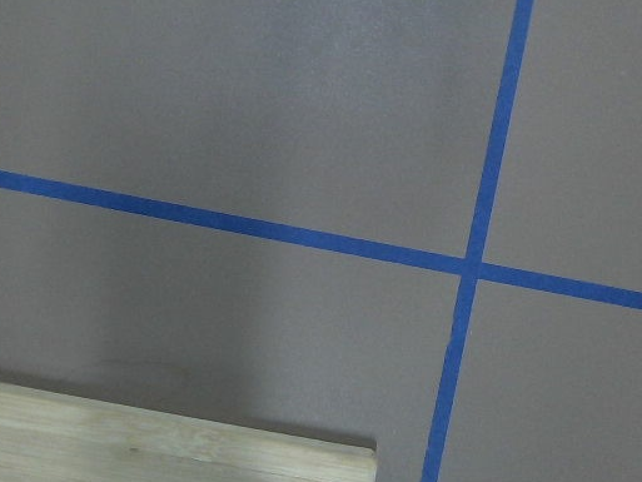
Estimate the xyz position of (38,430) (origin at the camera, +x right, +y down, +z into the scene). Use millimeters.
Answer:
(-159, 106, 319)

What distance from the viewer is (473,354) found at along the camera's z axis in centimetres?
34.5

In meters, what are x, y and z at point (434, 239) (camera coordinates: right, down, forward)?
(0.067, -0.001, 0.344)

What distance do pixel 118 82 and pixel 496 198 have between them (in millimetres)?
232

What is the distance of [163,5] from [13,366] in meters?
0.230

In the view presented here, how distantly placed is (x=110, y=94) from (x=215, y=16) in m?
0.077

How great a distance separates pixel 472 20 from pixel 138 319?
0.865ft

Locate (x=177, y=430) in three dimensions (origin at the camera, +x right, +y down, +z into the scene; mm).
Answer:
(-81, 106, 323)

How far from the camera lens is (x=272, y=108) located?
1.114 feet

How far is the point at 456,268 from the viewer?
0.344 meters

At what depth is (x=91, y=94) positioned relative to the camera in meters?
0.336

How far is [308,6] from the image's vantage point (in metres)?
0.340

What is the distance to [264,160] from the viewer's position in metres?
0.340

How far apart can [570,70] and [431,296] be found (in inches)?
6.12

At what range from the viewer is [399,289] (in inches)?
13.51

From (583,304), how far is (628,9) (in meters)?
0.176

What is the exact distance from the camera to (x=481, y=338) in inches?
13.59

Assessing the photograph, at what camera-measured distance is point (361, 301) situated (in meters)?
0.343
